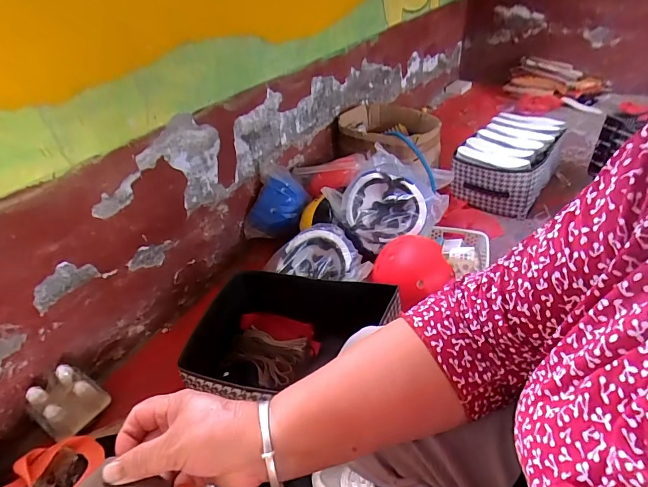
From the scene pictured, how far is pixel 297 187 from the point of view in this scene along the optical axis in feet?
4.12

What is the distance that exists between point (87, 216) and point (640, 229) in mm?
951

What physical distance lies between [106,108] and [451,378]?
869 mm

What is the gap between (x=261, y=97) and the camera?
1.23 meters

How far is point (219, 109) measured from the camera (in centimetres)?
110.7

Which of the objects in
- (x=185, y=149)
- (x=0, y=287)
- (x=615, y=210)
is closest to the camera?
(x=615, y=210)

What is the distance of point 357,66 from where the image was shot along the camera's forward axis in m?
1.57

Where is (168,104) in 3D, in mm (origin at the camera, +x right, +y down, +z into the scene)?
(-414, -368, 1030)

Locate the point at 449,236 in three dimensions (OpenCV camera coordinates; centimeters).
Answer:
(39.4, -2.1, 121.4)

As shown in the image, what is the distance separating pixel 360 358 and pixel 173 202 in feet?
2.79

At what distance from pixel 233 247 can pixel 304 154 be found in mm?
448

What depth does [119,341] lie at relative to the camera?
3.317ft

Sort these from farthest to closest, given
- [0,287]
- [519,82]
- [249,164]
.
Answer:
[519,82] > [249,164] > [0,287]

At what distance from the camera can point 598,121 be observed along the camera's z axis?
1918mm

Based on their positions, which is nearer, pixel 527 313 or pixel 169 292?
pixel 527 313

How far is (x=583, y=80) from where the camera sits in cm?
216.8

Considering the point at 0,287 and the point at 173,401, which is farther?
the point at 0,287

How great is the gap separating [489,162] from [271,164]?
733mm

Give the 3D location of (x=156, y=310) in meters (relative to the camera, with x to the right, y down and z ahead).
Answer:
(-0.463, 0.186, 1.075)

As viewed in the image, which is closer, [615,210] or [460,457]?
[615,210]

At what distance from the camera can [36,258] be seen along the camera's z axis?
2.589 feet

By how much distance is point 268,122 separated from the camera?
1.26m

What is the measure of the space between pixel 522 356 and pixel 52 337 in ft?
3.07
